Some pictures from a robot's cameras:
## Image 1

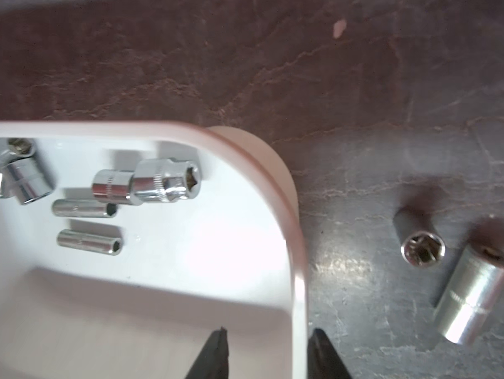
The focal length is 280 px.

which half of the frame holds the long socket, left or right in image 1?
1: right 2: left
1
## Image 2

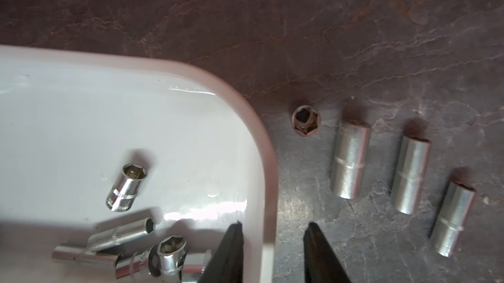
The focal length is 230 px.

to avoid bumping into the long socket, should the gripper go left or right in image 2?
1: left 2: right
1
